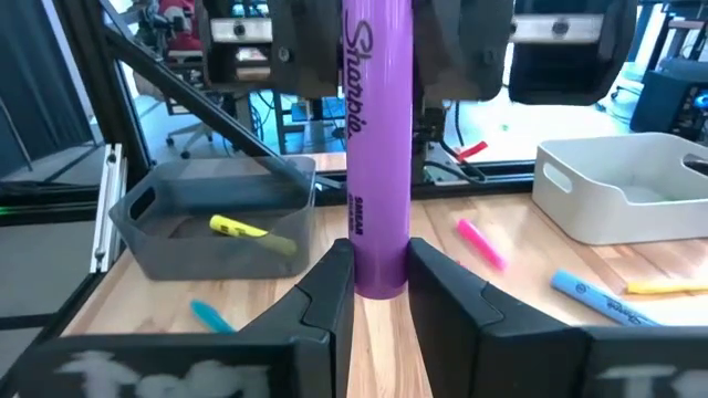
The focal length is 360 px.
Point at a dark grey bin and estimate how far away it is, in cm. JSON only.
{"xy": [193, 189], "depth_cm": 46.5}
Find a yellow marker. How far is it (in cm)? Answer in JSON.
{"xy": [222, 224], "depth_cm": 43.5}
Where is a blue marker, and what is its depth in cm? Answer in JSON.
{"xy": [608, 304], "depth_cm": 31.4}
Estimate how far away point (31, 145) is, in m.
2.63
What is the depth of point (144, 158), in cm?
44.7
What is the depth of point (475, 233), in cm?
42.0
